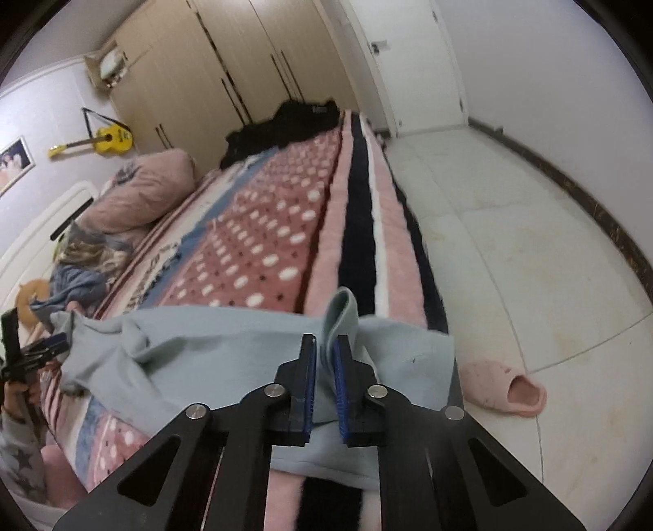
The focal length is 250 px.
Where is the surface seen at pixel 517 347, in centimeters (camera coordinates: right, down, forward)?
(57.2, 20.1, 54.3)

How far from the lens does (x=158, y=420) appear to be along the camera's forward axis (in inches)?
6.25

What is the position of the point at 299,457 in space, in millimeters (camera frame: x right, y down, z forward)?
(-11, 99, 114)

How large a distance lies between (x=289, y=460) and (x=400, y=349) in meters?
0.09

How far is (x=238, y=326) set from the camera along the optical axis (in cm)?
21.6

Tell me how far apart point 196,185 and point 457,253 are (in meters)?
1.21

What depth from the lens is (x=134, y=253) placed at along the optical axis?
742 millimetres

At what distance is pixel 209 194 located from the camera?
77.2 cm

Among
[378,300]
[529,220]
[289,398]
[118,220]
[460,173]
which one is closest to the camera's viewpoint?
[289,398]

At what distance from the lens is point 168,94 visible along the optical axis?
145.0 cm

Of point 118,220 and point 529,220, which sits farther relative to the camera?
point 529,220

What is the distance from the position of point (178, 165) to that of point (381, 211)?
1050 mm

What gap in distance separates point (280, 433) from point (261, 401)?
1.2 centimetres

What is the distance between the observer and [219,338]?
0.21m

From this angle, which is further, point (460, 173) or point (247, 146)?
point (460, 173)

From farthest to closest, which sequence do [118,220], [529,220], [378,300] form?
[529,220]
[118,220]
[378,300]

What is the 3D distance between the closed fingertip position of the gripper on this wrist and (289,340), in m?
0.06

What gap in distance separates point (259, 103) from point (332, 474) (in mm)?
2137

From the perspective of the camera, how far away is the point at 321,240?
281 mm

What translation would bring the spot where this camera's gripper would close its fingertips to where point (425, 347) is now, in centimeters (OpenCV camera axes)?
(6.3, 0.6, 1.1)

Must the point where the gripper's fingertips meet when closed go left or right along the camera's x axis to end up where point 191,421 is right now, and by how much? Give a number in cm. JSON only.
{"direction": "left", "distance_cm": 3.9}

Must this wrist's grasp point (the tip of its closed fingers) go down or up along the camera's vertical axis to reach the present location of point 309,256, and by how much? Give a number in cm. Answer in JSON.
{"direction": "up", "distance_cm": 6.0}

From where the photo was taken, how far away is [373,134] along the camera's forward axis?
693 mm

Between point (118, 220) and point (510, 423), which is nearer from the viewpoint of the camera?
point (510, 423)

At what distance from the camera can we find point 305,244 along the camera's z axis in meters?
0.29

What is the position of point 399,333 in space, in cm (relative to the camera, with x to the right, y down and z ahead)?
(5.0, 3.5, 15.3)

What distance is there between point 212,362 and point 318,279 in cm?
12.3
